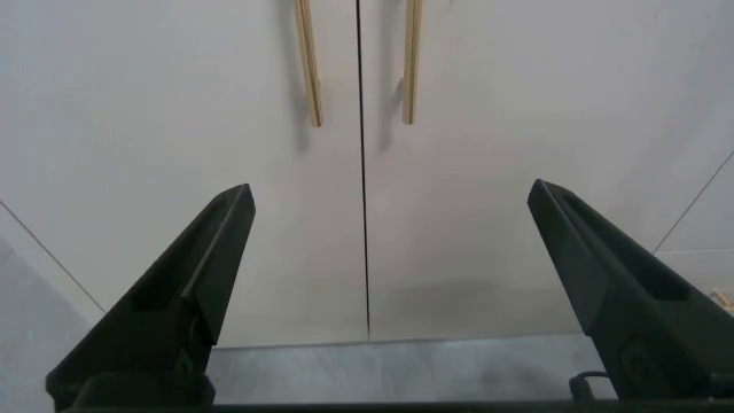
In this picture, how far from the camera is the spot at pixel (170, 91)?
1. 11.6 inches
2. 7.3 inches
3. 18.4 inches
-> 1. 11.6 inches
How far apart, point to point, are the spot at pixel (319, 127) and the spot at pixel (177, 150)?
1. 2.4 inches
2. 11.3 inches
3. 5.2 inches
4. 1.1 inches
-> 3. 5.2 inches
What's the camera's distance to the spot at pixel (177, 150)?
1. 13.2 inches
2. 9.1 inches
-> 1. 13.2 inches
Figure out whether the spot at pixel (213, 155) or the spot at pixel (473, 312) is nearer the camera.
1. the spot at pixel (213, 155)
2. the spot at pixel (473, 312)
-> 1. the spot at pixel (213, 155)
